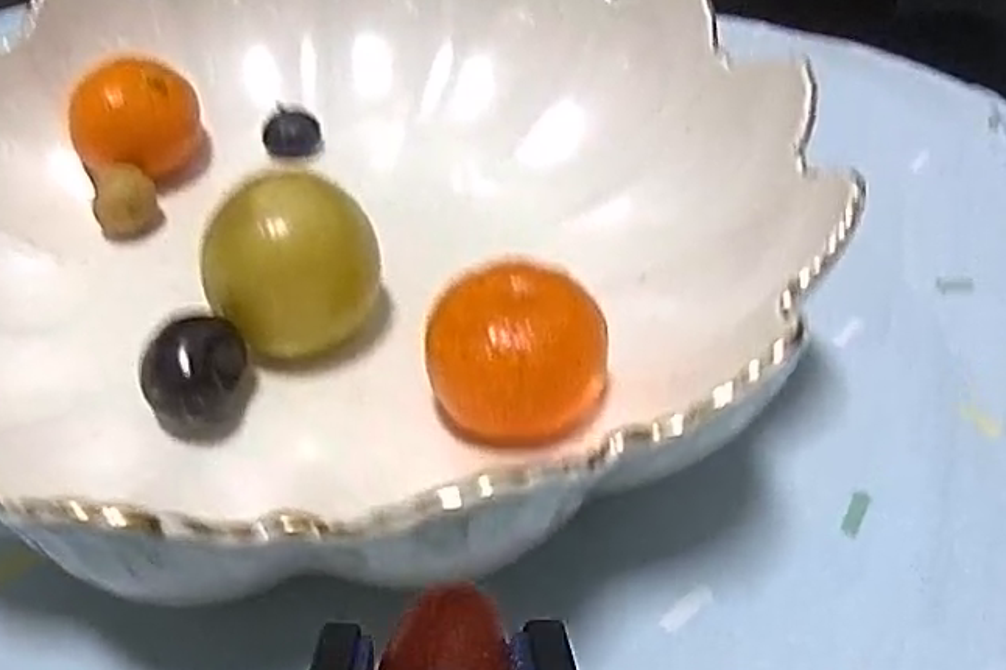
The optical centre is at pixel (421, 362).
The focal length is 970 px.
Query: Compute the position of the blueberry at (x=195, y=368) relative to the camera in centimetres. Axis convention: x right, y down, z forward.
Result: (-5.8, -0.8, 22.7)
